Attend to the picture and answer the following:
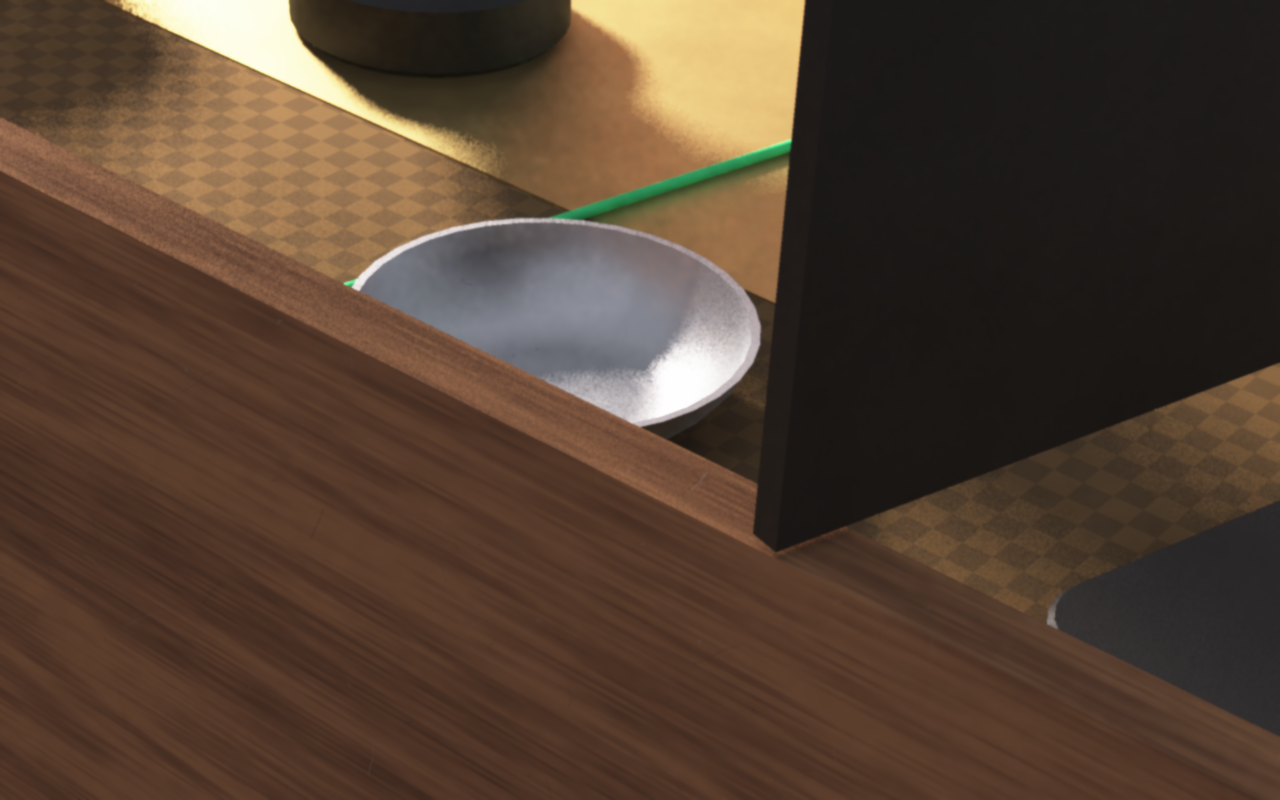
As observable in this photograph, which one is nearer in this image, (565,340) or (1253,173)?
(1253,173)

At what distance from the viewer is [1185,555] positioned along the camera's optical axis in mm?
799

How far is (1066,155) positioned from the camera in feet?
1.784

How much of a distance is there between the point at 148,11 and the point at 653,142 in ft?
0.779

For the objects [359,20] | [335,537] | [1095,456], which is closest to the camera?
[335,537]

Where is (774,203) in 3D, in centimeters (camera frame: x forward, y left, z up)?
(99.6, -5.2, 7.5)

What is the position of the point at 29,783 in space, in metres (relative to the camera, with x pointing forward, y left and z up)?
(0.802, 0.188, -0.118)

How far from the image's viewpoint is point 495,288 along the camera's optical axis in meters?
0.902

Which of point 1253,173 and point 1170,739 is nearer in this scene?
point 1170,739

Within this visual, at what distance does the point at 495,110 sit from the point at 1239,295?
49.5 cm

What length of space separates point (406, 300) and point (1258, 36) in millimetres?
387

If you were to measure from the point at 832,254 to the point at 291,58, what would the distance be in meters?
0.603

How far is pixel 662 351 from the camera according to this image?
88.6 cm

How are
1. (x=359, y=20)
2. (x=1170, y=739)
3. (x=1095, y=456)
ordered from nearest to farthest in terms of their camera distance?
(x=1170, y=739) < (x=1095, y=456) < (x=359, y=20)

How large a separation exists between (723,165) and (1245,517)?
28.1 centimetres

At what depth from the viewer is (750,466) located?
0.845 metres

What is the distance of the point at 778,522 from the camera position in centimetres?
54.7

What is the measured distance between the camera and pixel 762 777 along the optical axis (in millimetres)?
584

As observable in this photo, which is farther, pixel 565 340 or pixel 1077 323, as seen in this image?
pixel 565 340

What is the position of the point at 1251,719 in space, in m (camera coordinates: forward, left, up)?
(0.733, -0.172, -0.090)

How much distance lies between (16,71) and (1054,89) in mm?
629

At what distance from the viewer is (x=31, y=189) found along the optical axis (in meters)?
0.674

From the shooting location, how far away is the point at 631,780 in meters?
0.614
